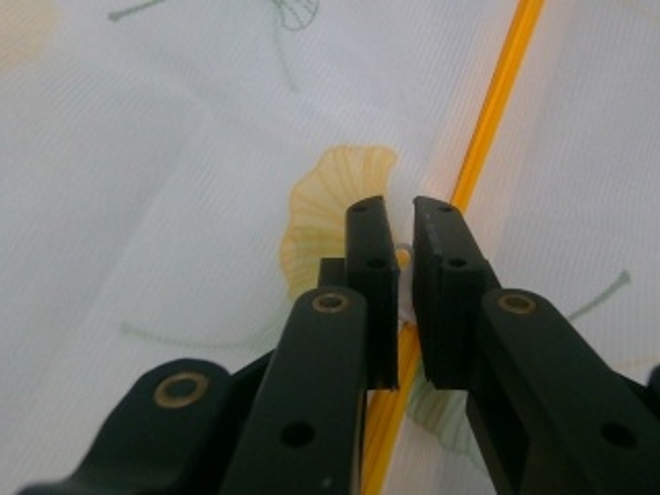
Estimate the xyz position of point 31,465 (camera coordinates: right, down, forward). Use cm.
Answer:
(-6.3, 4.6, 10.0)

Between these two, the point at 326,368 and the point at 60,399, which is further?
the point at 60,399

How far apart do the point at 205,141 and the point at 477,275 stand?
0.080 m

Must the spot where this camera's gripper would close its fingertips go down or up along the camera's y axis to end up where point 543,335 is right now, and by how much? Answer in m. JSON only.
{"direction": "down", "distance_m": 0.017}

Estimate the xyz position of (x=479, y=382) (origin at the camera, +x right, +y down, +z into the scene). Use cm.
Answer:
(2.5, 2.3, 7.4)

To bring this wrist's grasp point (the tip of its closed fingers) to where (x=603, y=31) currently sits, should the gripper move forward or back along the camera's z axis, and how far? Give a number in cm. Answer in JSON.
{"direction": "forward", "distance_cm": 2.5}

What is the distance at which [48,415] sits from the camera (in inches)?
4.03

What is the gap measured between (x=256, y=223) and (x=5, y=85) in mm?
74

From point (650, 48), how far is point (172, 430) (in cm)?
16.5

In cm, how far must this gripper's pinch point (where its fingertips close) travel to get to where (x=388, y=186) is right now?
1.5

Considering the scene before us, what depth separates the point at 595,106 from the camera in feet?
0.413

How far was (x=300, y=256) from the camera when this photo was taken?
0.112 meters

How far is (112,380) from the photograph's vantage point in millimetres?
104

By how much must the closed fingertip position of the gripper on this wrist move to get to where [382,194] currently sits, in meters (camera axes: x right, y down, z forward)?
(-0.001, -0.009, 0.008)

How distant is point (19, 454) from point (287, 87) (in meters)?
0.106

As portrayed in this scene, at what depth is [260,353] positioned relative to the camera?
107 mm

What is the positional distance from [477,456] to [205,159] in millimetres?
99

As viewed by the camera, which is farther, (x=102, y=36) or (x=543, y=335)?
(x=102, y=36)

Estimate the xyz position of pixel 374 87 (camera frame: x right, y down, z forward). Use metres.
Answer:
(0.013, -0.045, 0.124)

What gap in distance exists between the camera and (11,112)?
0.392 feet

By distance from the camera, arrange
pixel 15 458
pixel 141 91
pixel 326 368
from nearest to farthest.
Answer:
pixel 326 368, pixel 15 458, pixel 141 91

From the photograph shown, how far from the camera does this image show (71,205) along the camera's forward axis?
11.3 cm

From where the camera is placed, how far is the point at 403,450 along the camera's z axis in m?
0.100

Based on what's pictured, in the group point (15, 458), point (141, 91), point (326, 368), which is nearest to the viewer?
point (326, 368)

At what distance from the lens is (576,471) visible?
45 millimetres

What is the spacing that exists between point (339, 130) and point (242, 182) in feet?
0.095
